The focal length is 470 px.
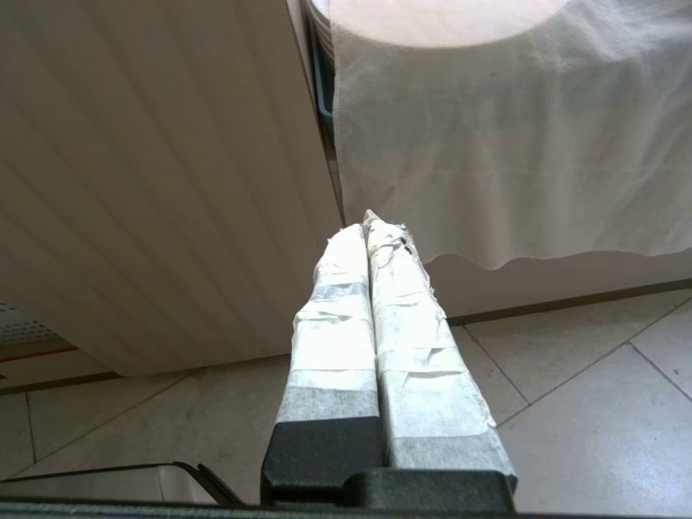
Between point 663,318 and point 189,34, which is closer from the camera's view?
point 189,34

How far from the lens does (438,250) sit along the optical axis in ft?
1.798

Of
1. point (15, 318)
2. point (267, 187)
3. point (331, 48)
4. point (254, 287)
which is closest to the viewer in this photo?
point (331, 48)

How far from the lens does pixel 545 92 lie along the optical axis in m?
0.398

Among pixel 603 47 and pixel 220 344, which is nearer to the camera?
pixel 603 47

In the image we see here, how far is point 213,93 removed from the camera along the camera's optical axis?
337 mm

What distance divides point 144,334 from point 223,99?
41.7 centimetres

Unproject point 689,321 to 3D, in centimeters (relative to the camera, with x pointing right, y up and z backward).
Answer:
(52.3, -9.4, -71.8)

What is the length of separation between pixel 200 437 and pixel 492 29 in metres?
0.683

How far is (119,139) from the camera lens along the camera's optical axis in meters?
0.363

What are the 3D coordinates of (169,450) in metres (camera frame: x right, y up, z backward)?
(-0.282, -0.304, -0.726)

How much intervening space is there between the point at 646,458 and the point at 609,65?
51.7cm

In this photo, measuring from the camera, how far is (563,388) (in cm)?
68.8

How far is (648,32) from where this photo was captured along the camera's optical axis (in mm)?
400

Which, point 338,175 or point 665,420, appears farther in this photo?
point 665,420

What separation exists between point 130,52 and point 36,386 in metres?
0.762

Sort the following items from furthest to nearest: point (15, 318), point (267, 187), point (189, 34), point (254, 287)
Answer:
point (15, 318) > point (254, 287) > point (267, 187) > point (189, 34)

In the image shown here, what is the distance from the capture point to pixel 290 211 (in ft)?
1.483

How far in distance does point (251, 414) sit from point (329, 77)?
54.3cm

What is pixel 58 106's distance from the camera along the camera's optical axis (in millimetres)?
329

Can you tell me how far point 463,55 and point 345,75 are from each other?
95mm

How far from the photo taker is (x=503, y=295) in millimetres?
684

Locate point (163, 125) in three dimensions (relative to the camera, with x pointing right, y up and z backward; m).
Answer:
(-0.142, 0.105, -0.357)
